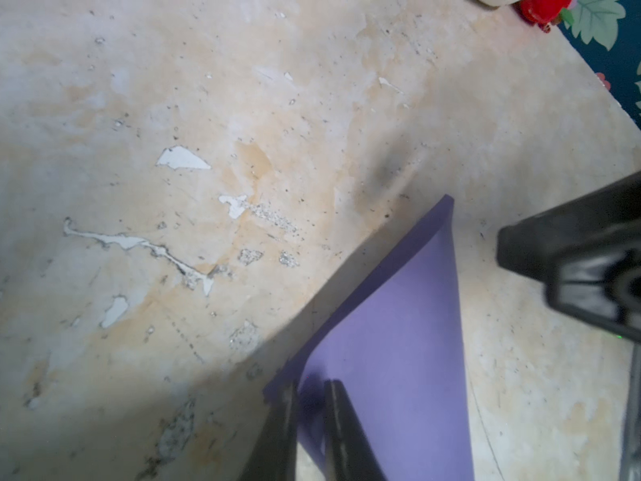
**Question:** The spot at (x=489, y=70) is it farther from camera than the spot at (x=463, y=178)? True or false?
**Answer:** true

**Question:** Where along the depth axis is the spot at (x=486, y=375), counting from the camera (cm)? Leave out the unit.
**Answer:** 15.2

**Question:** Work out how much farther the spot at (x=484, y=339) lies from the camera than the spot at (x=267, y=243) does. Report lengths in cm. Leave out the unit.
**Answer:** 3.5

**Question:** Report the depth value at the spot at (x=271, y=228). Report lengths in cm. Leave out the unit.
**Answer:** 12.8

